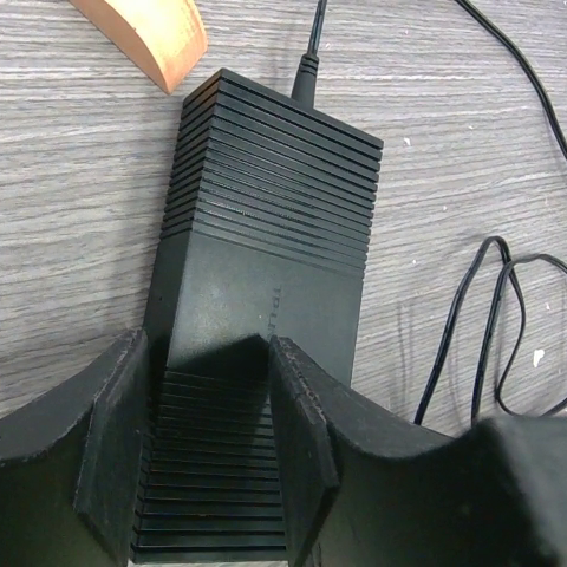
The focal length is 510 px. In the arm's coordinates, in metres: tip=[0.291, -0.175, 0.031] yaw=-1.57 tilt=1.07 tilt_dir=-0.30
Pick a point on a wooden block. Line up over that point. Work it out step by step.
Wooden block: at (150, 36)
Going straight down, the gripper lands at: (209, 348)
Error right in the picture ≈ -0.019 m
Error up in the picture ≈ 0.094 m
Picture right, in the arm's axes = (cos(yaw), sin(yaw)) = (cos(-1.57), sin(-1.57)) = (0.001, -1.000)
Picture up, in the arm's axes = (-sin(yaw), cos(yaw)) = (1.000, 0.001)
Move = error right × picture right + error up × picture up = -0.019 × (0.001, -1.000) + 0.094 × (1.000, 0.001) = (0.094, 0.019) m
Target = tip + move = (0.291, -0.175) + (0.094, 0.019) = (0.385, -0.156) m
Length of the move = √(0.094² + 0.019²) = 0.096 m
Lined up before moving (within 0.02 m)? 0.096 ≥ 0.02, so no
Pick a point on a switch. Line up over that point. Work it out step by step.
Switch: at (267, 236)
Going straight down, the gripper lands at: (209, 348)
Error right in the picture ≈ 0.013 m
Error up in the picture ≈ 0.032 m
Picture right, in the arm's axes = (cos(yaw), sin(yaw)) = (cos(-1.57), sin(-1.57)) = (0.001, -1.000)
Picture up, in the arm's axes = (-sin(yaw), cos(yaw)) = (1.000, 0.001)
Move = error right × picture right + error up × picture up = 0.013 × (0.001, -1.000) + 0.032 × (1.000, 0.001) = (0.032, -0.013) m
Target = tip + move = (0.291, -0.175) + (0.032, -0.013) = (0.323, -0.188) m
Length of the move = √(0.032² + (-0.013)²) = 0.035 m
Lined up before moving (within 0.02 m)? 0.035 ≥ 0.02, so no
